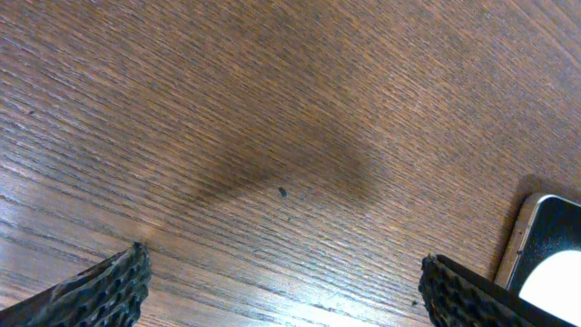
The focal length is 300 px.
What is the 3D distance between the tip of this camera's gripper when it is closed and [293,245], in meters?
0.017

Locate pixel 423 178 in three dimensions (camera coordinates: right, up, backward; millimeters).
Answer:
(55, -6, -122)

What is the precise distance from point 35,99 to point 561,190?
21.7 centimetres

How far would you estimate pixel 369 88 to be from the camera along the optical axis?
113 mm

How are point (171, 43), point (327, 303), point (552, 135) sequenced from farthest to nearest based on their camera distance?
point (552, 135) → point (327, 303) → point (171, 43)

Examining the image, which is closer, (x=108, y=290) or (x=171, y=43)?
(x=108, y=290)

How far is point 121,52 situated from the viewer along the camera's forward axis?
0.092m

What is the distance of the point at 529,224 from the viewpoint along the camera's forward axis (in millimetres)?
129

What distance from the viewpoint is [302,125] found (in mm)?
108

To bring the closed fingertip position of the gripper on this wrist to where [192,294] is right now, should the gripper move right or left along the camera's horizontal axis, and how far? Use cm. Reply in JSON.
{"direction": "left", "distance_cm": 3.4}

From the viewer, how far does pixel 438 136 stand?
0.401 ft

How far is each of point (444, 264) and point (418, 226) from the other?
37 mm

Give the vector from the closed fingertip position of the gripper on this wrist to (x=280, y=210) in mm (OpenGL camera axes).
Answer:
(-3, 17, -14)

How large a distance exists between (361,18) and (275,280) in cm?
10.4

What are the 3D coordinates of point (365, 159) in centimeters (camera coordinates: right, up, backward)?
(2.9, 0.2, -11.5)

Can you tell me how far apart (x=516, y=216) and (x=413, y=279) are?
0.196 ft

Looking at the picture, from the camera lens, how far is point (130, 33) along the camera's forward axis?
92 mm

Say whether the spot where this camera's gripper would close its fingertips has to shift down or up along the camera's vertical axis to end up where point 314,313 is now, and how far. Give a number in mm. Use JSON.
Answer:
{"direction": "down", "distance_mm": 25}

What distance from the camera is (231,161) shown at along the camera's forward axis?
103mm

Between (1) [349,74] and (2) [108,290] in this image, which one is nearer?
(2) [108,290]

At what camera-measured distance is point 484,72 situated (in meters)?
0.125

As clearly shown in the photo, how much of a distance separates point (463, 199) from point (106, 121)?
5.58 inches

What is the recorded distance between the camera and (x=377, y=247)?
0.120m

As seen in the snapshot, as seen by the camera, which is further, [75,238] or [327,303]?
[327,303]

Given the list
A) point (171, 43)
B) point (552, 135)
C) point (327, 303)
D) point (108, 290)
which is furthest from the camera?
point (552, 135)

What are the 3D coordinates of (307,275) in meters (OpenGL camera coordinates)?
(0.006, -0.043, -0.114)

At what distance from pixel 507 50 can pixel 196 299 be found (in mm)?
163
